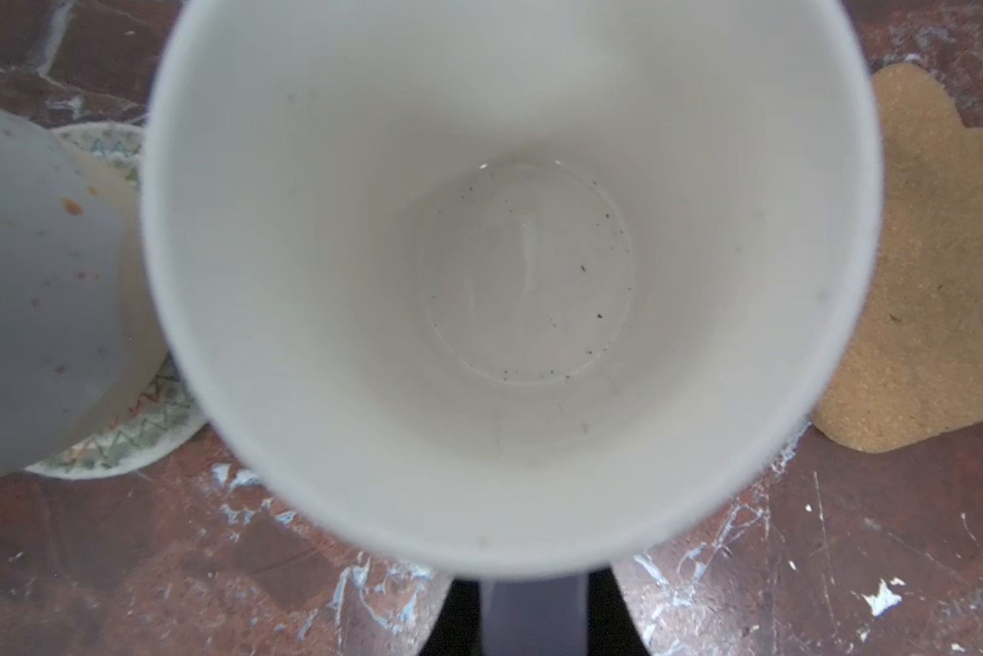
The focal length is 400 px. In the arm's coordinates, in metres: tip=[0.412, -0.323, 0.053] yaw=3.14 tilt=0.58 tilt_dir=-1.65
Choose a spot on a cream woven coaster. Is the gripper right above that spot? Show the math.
Cream woven coaster: at (115, 436)
Where the gripper would land: (533, 530)
Error right in the image: about -0.130 m
Error up in the image: about 0.015 m
Image right, in the arm's axes = (cos(yaw), sin(yaw)) = (cos(3.14), sin(3.14)) = (-1.000, 0.002)
Image up, in the arm's axes = (-sin(yaw), cos(yaw)) = (-0.002, -1.000)
Move = error right * image right + error up * image up = -0.130 * (-1.000, 0.002) + 0.015 * (-0.002, -1.000) = (0.130, -0.015) m
Goal = tip + move = (0.412, -0.323) + (0.130, -0.015) = (0.542, -0.338) m
Distance to move = sqrt(0.130^2 + (-0.015)^2) = 0.131 m
Lined up (within 0.02 m)? 0.131 >= 0.02, so no
